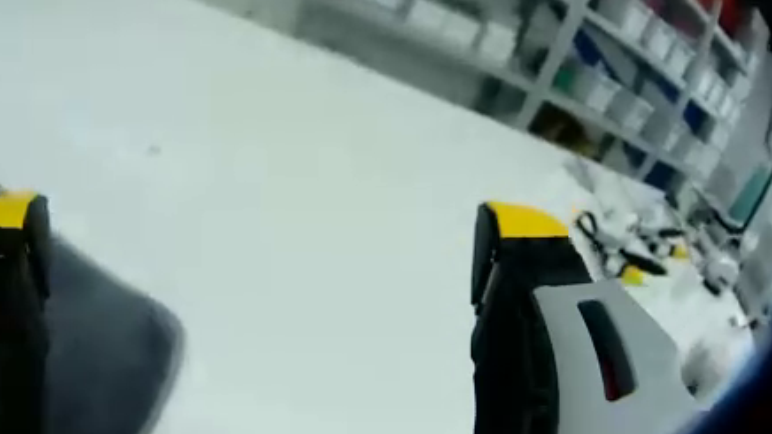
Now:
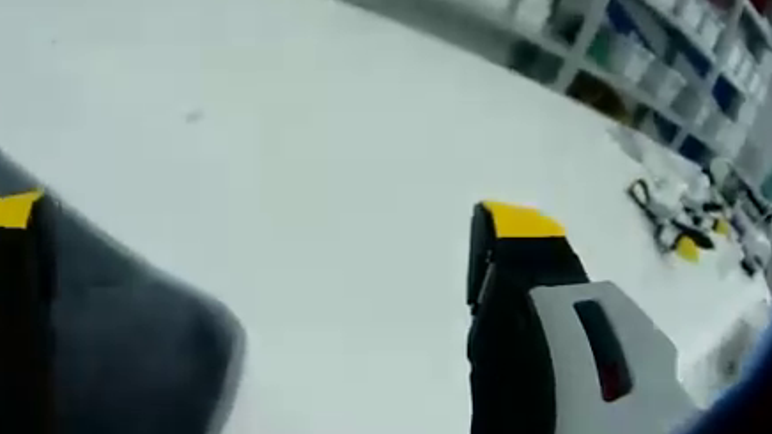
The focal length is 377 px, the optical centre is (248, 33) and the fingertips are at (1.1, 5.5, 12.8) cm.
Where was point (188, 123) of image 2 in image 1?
[148, 157]
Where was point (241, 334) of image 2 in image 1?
[185, 339]
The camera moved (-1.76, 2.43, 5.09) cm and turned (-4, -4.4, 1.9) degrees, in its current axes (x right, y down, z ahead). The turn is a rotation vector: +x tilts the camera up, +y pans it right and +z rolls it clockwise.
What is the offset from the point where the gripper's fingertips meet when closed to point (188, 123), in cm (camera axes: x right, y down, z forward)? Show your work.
In image 1: (148, 157)
Lens distortion: small
Without the rotation = (148, 157) rotated by (4, 4.4, -1.9) degrees = (184, 129)
Shift in y = 129 - 123 = 6 px, too small to triangulate
Depth by eye ≈ 35.0 cm
Right of the camera ≈ -5.8 cm
Down from the camera ≈ 8.6 cm
From the fingertips = (right, down, depth) - fingertips = (-5.8, 8.6, 35.0) - (1.1, 5.5, 12.8) = (-6.9, 3.1, 22.2) cm
Is that point where the fingertips would close? no
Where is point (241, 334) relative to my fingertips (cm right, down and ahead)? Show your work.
In image 1: (185, 339)
Lens distortion: too large to triangulate
Depth by eye ≈ 17.1 cm
Right of the camera ≈ -0.4 cm
Down from the camera ≈ 17.9 cm
From the fingertips = (right, down, depth) - fingertips = (-0.4, 17.9, 17.1) - (1.1, 5.5, 12.8) = (-1.5, 12.4, 4.3) cm
Is that point where the fingertips would close? no
